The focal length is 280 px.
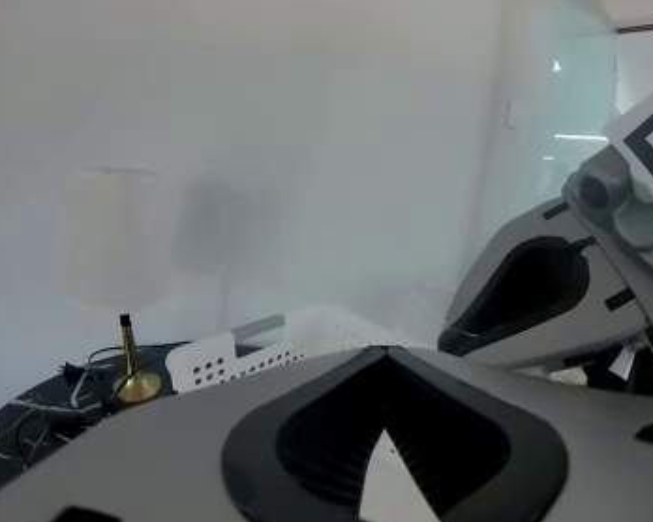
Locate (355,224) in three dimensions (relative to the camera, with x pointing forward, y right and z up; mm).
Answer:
(691, 70, 89)

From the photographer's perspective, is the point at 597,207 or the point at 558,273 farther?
the point at 558,273

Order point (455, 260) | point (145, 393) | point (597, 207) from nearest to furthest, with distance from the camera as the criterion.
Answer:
point (597, 207), point (145, 393), point (455, 260)

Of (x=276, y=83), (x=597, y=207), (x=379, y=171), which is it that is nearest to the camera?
(x=597, y=207)

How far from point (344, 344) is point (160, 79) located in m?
0.571

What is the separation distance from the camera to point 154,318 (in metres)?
0.603

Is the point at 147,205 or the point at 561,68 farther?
the point at 561,68

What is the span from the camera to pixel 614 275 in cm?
9.0

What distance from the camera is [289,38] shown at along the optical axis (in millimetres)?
477

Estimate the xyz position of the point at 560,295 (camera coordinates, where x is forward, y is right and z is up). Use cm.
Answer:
(13.4, 13.5, -2.6)

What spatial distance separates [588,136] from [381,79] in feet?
3.611

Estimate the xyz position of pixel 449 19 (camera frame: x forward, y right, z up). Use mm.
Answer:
(547, 315, 656)

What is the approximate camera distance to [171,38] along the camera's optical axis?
41.1 centimetres

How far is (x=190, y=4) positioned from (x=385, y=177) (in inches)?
22.56

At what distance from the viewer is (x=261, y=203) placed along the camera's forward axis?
0.597 meters

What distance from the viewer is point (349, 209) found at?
2.198 ft

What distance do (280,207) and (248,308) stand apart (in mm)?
247

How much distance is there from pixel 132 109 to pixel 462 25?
84.9 cm

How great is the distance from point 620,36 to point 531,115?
1.136 meters

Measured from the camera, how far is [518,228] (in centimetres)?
14.5

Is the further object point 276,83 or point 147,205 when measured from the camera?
point 276,83

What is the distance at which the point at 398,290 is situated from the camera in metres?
0.812

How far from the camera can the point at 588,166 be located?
0.092 m
